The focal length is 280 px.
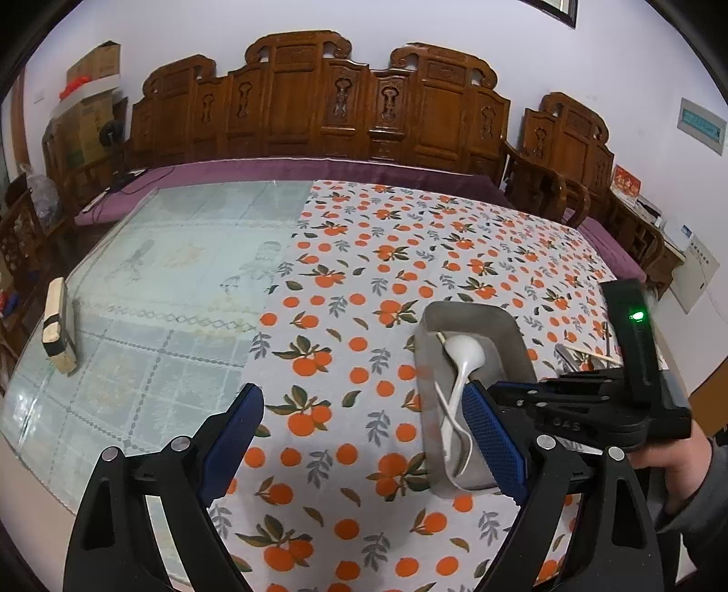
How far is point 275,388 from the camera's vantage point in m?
0.277

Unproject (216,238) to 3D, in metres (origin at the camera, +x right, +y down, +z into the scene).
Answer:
(-0.277, -0.135, 0.464)

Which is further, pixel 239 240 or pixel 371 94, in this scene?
pixel 371 94

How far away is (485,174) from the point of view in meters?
1.175

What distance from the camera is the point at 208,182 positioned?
3.002 feet

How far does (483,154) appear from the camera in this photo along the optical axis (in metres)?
1.125

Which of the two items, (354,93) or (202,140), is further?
(202,140)

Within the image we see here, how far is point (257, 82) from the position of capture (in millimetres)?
946

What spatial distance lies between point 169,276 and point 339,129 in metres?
1.072

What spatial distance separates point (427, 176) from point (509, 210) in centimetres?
49.9

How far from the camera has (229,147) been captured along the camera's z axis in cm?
111.4

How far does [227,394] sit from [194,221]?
42.8cm

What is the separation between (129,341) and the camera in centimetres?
29.2

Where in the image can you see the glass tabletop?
(182, 255)

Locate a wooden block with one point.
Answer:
(58,326)

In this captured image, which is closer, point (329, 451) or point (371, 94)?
point (329, 451)

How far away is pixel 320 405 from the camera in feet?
0.892

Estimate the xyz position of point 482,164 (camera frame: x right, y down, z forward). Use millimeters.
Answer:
(584, -713, 1152)

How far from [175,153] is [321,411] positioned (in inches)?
63.04
